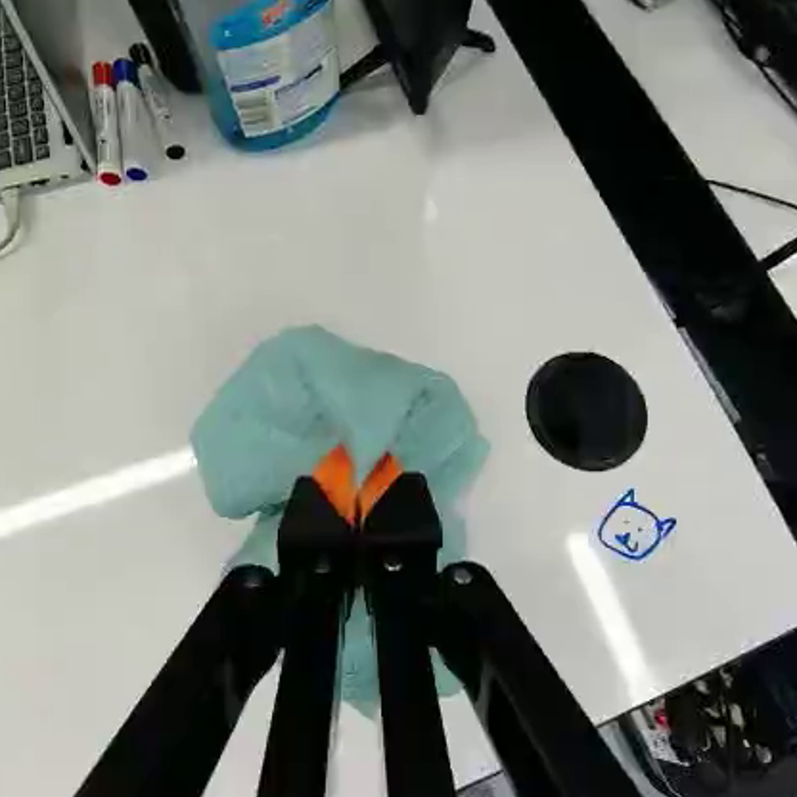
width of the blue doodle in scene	4.2 centimetres.
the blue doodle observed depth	32.1 centimetres.
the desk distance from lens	35.1 centimetres.
